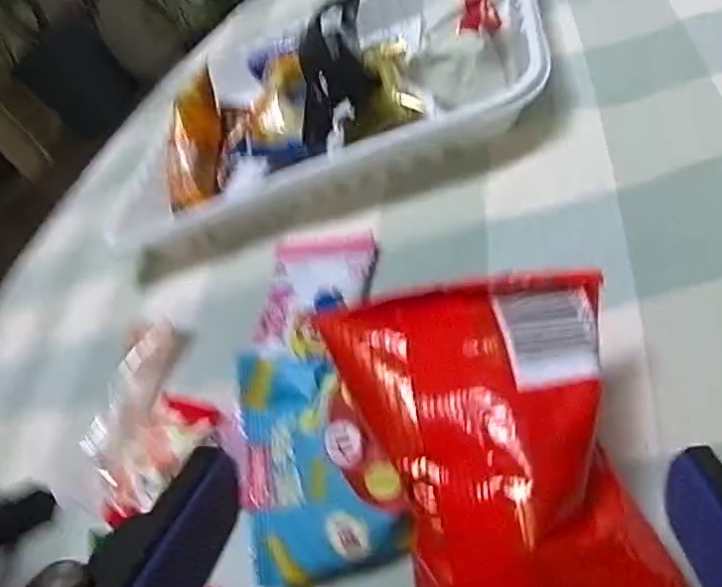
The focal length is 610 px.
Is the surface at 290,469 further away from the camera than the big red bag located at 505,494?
Yes.

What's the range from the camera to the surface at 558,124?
Roughly 0.247 metres.

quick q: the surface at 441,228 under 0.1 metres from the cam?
No.

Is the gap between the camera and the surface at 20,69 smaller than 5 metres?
Yes.

